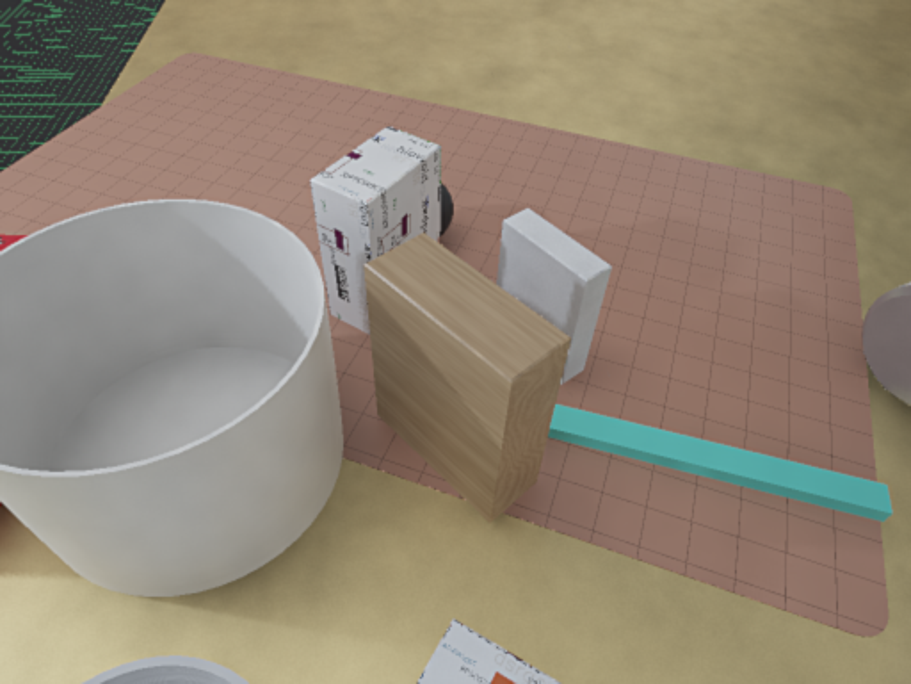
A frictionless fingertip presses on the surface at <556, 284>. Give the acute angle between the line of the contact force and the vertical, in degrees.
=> 90 deg
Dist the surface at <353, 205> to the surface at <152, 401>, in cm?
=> 13.9 cm
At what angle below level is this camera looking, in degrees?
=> 47 deg
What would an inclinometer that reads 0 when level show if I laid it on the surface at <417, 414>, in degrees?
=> 90 deg
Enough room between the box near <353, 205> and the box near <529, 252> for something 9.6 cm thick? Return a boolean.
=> False
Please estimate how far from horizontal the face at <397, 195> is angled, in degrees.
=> 89 deg
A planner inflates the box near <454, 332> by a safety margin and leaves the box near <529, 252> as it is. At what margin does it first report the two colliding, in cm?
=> 5.2 cm
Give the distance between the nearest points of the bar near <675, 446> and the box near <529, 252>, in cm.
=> 1.9 cm
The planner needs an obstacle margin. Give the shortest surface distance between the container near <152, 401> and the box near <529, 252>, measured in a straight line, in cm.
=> 9.7 cm
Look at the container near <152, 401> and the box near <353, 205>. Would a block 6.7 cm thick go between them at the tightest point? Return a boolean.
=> False
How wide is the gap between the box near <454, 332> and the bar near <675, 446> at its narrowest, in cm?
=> 1.6 cm
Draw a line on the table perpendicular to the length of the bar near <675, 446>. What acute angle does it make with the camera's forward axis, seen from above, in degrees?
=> 16 deg
